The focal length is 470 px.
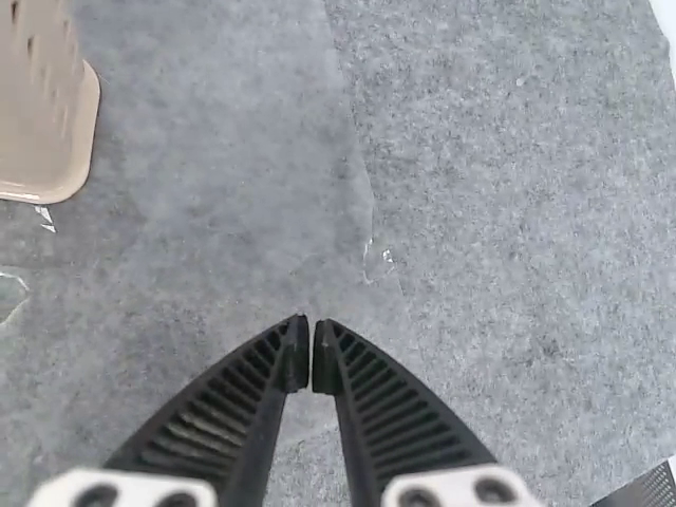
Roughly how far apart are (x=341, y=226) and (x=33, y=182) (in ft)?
0.474

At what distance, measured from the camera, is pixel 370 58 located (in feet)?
0.944

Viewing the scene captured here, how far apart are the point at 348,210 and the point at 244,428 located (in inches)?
7.37

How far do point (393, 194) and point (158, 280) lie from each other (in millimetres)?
136

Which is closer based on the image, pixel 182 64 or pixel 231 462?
pixel 231 462

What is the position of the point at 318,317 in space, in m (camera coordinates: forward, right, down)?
(0.251, -0.016, 0.033)

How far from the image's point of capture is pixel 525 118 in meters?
0.323

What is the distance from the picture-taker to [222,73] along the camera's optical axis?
0.834ft

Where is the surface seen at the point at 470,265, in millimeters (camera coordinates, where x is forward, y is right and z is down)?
(289, 74, 7)

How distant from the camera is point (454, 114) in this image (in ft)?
0.994

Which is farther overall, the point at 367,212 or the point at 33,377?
the point at 367,212

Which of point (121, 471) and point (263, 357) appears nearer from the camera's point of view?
point (121, 471)

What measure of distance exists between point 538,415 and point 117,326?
240 millimetres

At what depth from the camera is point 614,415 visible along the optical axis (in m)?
0.309

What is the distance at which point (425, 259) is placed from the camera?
0.279m

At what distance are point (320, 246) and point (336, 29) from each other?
13.2cm

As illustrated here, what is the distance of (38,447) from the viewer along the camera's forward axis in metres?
0.201

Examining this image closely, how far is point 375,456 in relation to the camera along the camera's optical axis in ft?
0.276

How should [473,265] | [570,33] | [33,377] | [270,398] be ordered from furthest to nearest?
[570,33], [473,265], [33,377], [270,398]

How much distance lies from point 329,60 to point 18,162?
16.9 cm

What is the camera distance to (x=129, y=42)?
24.0cm

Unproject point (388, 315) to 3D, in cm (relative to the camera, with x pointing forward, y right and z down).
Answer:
(26.5, 2.2, 3.4)

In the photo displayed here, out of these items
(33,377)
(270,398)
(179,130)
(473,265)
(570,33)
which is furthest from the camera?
(570,33)
